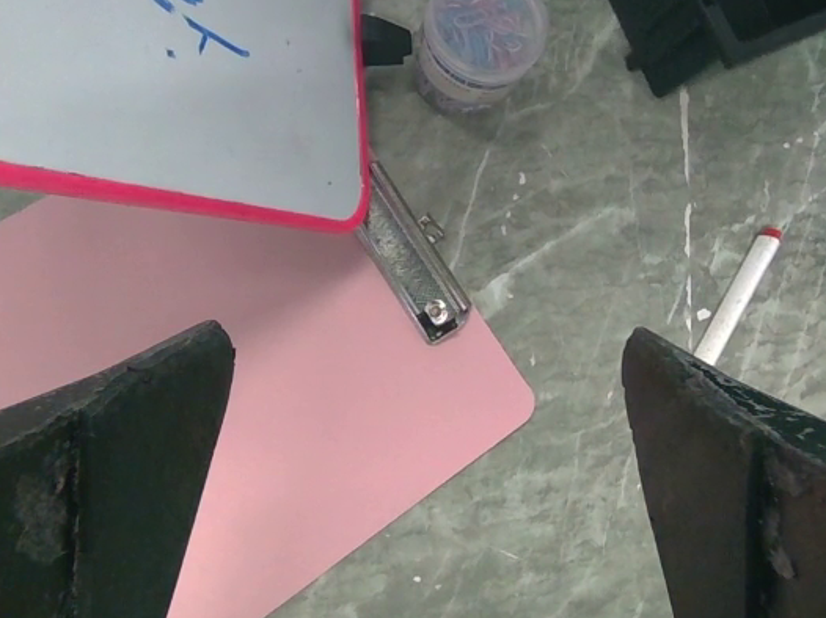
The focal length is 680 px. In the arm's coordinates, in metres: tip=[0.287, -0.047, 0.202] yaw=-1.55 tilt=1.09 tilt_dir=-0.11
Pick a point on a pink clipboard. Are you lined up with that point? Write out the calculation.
Pink clipboard: at (368, 410)
Going straight down, the gripper lands at: (345, 356)
Gap right in the image ≈ 0.012 m
Gap up in the image ≈ -0.025 m
Image right, in the arm's axes = (cos(yaw), sin(yaw)) = (cos(-1.55), sin(-1.55)) = (0.021, -1.000)
Image up, in the arm's axes = (-sin(yaw), cos(yaw)) = (1.000, 0.021)
Move = gap right × image right + gap up × image up = 0.012 × (0.021, -1.000) + (-0.025) × (1.000, 0.021) = (-0.025, -0.013) m
New position = tip + move = (0.287, -0.047) + (-0.025, -0.013) = (0.262, -0.060) m
Length of the move = √((-0.025)² + (-0.013)²) = 0.028 m
Lined up (within 0.02 m)? 0.028 ≥ 0.02, so no
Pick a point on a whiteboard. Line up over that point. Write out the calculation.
Whiteboard: at (85, 25)
Going straight down, the gripper lands at: (345, 356)
Gap right in the image ≈ -0.090 m
Gap up in the image ≈ 0.088 m
Image right, in the arm's axes = (cos(yaw), sin(yaw)) = (cos(-1.55), sin(-1.55)) = (0.021, -1.000)
Image up, in the arm's axes = (-sin(yaw), cos(yaw)) = (1.000, 0.021)
Move = gap right × image right + gap up × image up = -0.090 × (0.021, -1.000) + 0.088 × (1.000, 0.021) = (0.086, 0.092) m
New position = tip + move = (0.287, -0.047) + (0.086, 0.092) = (0.373, 0.045) m
Length of the move = √(0.086² + 0.092²) = 0.126 m
Lined up before moving (within 0.02 m)? 0.126 ≥ 0.02, so no
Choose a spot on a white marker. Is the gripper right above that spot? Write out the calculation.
White marker: at (760, 253)
Going straight down, the gripper lands at: (345, 356)
Gap right in the image ≈ 0.233 m
Gap up in the image ≈ 0.063 m
Image right, in the arm's axes = (cos(yaw), sin(yaw)) = (cos(-1.55), sin(-1.55)) = (0.021, -1.000)
Image up, in the arm's axes = (-sin(yaw), cos(yaw)) = (1.000, 0.021)
Move = gap right × image right + gap up × image up = 0.233 × (0.021, -1.000) + 0.063 × (1.000, 0.021) = (0.068, -0.232) m
New position = tip + move = (0.287, -0.047) + (0.068, -0.232) = (0.355, -0.279) m
Length of the move = √(0.068² + (-0.232)²) = 0.242 m
Lined up (within 0.02 m)? 0.242 ≥ 0.02, so no
